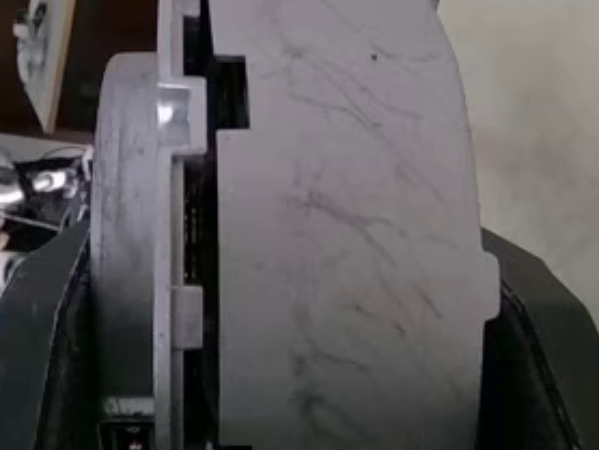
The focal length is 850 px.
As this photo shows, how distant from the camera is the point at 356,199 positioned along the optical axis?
7.5 cm

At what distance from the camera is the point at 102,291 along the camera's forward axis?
7.8cm

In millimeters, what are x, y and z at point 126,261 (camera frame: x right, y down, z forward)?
(-16, 3, 79)

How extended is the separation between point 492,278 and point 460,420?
12mm

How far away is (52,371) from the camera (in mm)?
67

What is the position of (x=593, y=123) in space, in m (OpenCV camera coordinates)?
(0.079, -0.028, 0.243)

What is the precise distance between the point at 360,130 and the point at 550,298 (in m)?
0.02

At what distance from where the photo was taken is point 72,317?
7.3 centimetres

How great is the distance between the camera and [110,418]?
7.8 cm

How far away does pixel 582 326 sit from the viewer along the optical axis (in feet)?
0.25

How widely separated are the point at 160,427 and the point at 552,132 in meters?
0.20

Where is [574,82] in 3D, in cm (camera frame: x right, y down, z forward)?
(7.7, -4.1, 25.1)

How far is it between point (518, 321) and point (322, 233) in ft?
0.06

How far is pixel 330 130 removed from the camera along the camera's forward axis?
0.08 m

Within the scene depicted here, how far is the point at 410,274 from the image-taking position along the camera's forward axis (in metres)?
0.07

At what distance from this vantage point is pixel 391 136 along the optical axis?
7.7 centimetres
